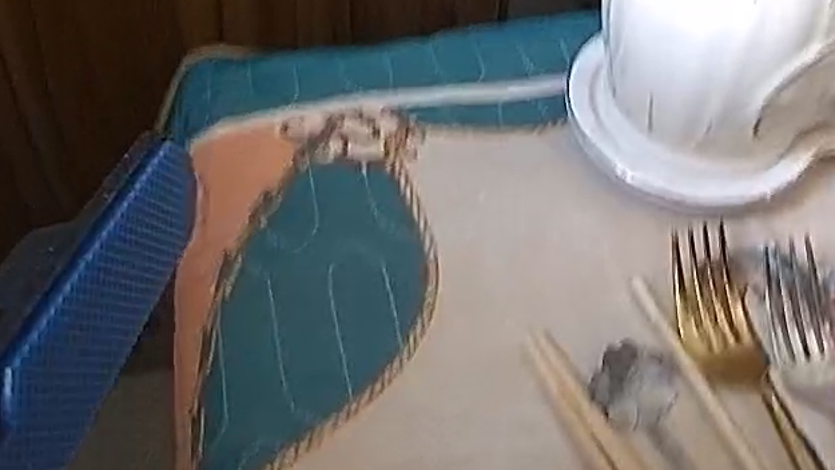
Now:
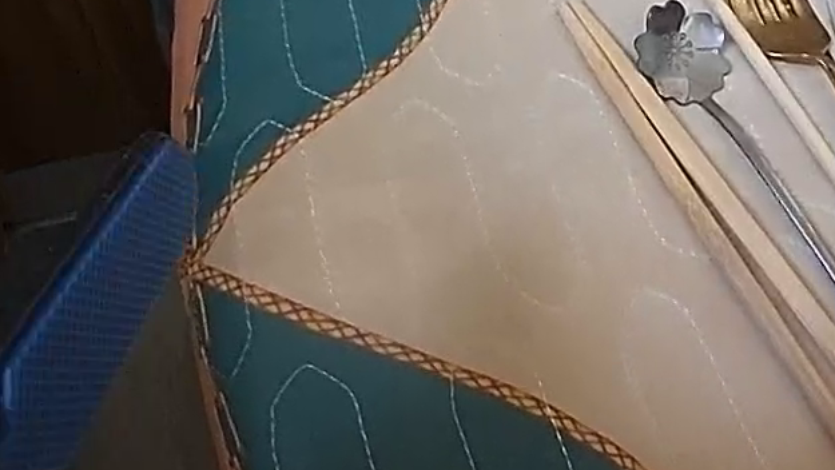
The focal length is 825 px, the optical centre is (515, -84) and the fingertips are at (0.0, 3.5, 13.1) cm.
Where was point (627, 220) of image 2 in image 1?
out of view
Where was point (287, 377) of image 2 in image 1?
out of view
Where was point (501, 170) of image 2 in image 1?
out of view
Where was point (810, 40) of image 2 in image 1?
[750, 368]
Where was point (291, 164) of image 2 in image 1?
out of view
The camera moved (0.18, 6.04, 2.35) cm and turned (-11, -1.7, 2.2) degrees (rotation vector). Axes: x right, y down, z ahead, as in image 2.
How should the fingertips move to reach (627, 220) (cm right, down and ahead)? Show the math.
In image 1: out of view, so can't triangulate
Depth ≈ 18.6 cm
Right of the camera ≈ 2.7 cm
Down from the camera ≈ 7.3 cm
From the fingertips = (right, down, depth) - fingertips = (2.7, 7.3, 18.6) - (0.0, 3.5, 13.1) = (2.7, 3.8, 5.5) cm
Between the fingers? no
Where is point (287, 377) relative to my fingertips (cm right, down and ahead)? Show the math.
In image 1: out of view, so can't triangulate
Depth ≈ 14.8 cm
Right of the camera ≈ -4.8 cm
Down from the camera ≈ 9.6 cm
From the fingertips = (right, down, depth) - fingertips = (-4.8, 9.6, 14.8) - (0.0, 3.5, 13.1) = (-4.8, 6.1, 1.7) cm
Between the fingers? no
